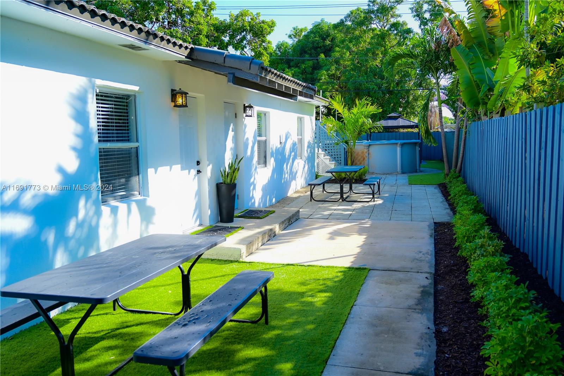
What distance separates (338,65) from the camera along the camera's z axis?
31.0 meters

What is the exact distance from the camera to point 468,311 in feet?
14.4

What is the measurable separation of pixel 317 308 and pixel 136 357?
239 centimetres

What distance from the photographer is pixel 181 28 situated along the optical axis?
23453mm

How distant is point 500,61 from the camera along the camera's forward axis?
29.2 ft

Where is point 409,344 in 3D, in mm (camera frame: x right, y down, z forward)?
(1085, 1328, 3801)

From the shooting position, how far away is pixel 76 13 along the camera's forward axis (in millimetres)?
4305

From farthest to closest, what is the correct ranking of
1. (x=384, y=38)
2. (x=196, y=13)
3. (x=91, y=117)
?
(x=384, y=38)
(x=196, y=13)
(x=91, y=117)

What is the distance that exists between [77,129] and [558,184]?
16.4ft

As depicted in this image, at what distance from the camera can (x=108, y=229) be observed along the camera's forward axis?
18.3 ft

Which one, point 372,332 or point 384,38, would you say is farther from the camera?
point 384,38

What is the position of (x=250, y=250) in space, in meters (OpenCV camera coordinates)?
(-0.48, 0.96, 6.86)

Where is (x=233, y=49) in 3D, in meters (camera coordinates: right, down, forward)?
(-2.73, -7.75, 25.02)

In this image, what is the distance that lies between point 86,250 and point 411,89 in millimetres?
27541

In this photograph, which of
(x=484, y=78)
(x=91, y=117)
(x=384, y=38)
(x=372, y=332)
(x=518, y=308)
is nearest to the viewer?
(x=518, y=308)

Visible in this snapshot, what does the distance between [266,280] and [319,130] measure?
15822mm

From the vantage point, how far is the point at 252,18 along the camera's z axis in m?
24.8

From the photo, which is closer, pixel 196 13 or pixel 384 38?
pixel 196 13

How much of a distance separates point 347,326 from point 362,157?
55.2 feet

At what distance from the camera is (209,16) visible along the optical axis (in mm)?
24391

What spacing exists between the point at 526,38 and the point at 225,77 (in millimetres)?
5661

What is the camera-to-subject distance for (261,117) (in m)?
11.4

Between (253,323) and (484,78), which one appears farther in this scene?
(484,78)
